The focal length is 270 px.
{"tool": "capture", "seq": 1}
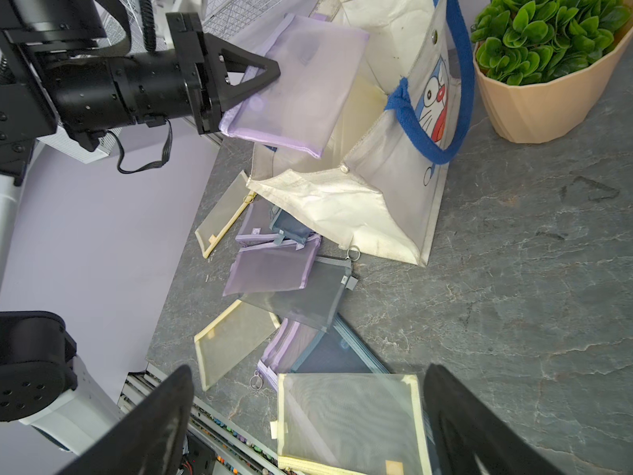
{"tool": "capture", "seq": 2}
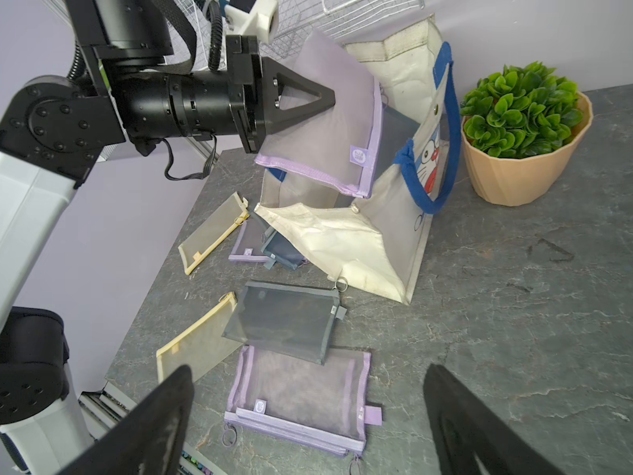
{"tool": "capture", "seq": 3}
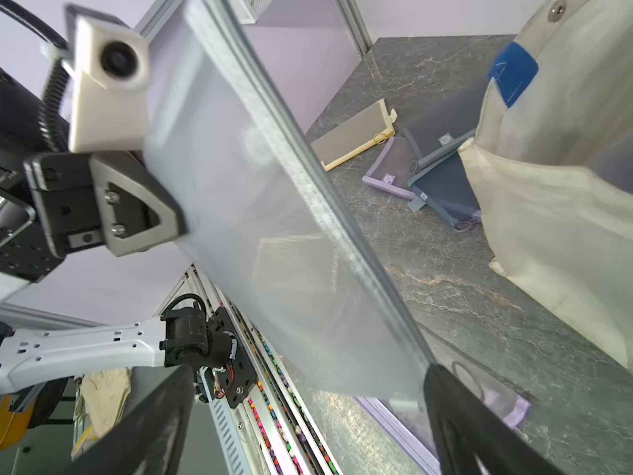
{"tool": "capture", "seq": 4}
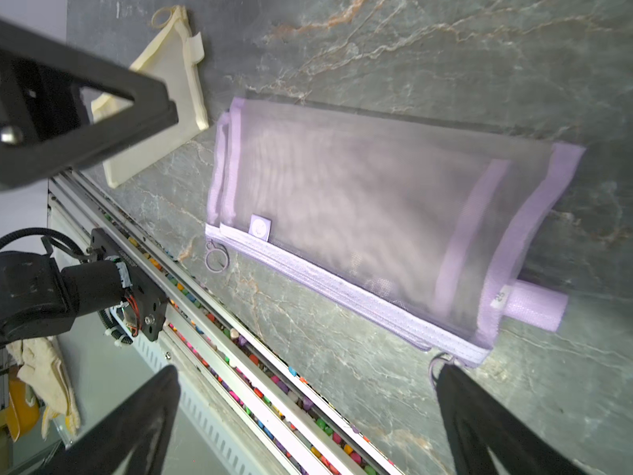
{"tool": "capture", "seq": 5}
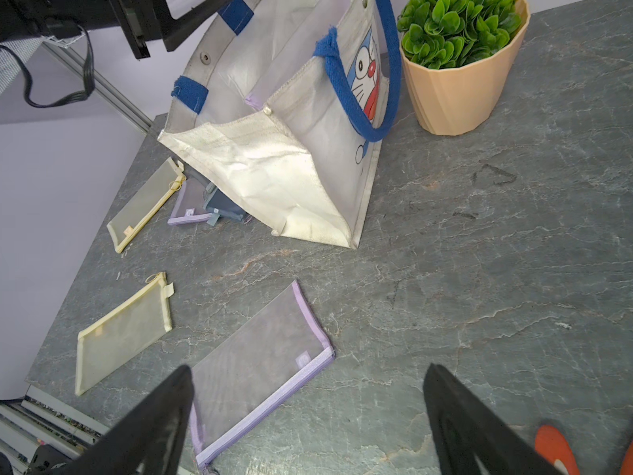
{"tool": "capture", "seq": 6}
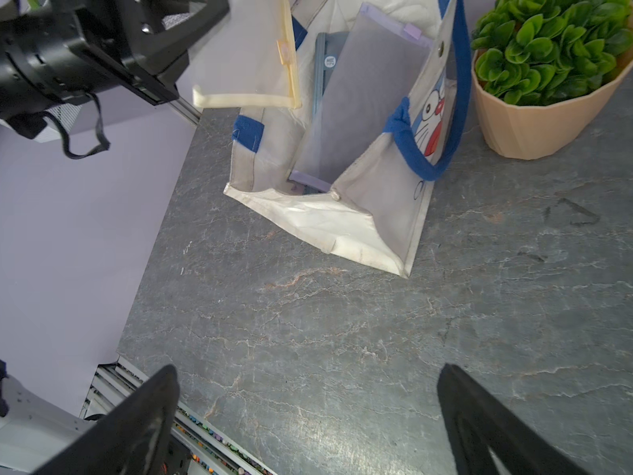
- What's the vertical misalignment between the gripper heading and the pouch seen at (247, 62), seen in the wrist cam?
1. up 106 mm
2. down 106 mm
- 1
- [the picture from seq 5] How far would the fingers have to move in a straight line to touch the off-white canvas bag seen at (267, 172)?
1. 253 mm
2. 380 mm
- 1
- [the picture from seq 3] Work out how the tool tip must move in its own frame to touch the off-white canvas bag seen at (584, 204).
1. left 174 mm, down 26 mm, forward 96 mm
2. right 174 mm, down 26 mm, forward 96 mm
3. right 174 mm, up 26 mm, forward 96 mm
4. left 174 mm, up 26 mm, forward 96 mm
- 3
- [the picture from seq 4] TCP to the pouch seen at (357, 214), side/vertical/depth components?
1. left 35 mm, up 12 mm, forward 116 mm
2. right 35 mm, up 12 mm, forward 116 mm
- 2
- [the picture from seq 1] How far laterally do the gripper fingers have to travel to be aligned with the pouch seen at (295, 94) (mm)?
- Left 14 mm
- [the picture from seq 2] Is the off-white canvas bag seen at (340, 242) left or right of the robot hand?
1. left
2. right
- 2
